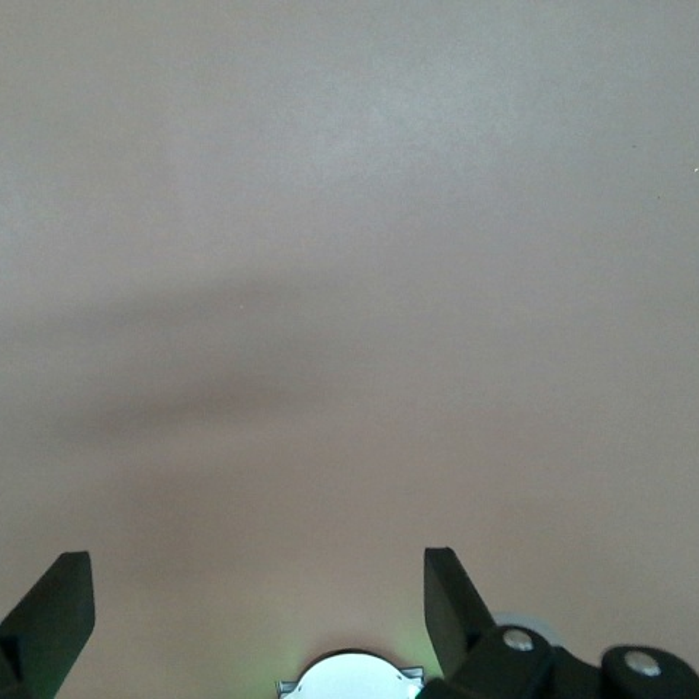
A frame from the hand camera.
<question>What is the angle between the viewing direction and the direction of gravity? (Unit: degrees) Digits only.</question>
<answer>16</answer>
